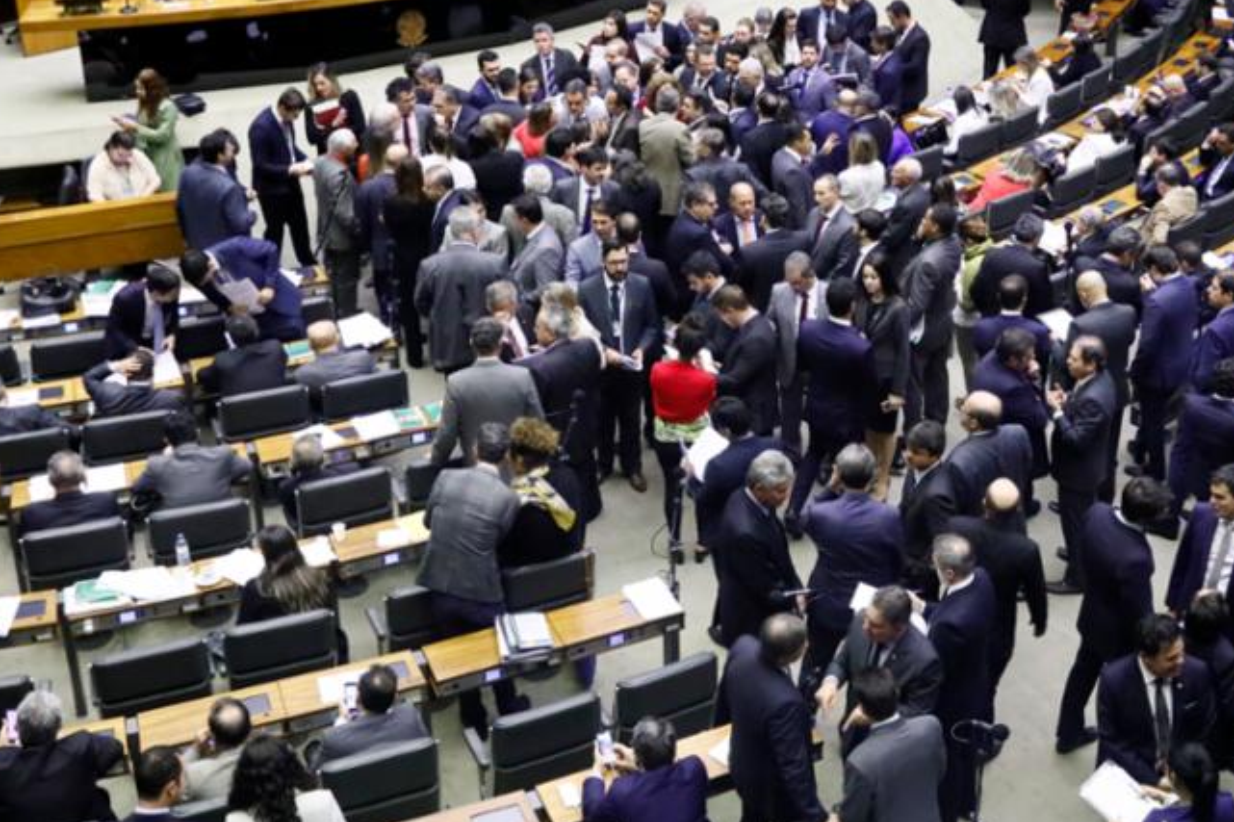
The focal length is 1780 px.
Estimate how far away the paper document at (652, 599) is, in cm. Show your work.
Edge pixels: (621, 589), (683, 611)
Physical size: about 28.6 cm
Apparent size = sqrt((683 - 621)^2 + (611 - 589)^2) = 66 px
Distance = focal length * physical size / apparent size = 1780 * 28.6 / 66 = 771.3 cm
